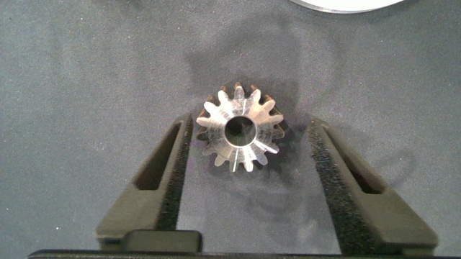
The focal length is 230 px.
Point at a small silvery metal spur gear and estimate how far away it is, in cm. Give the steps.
Location: (231, 114)
Edge pixels: (216, 153), (269, 97)
Span in pixels = sqrt((269 - 216)**2 + (153 - 97)**2) = 77 px
Physical span ~ 3.8 cm
Distance from the camera = focal length * physical span / span in pixels = 230 * 3.8 / 77 = 11.4 cm
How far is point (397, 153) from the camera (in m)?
0.141
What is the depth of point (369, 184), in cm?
8.4
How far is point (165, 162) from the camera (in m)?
0.094
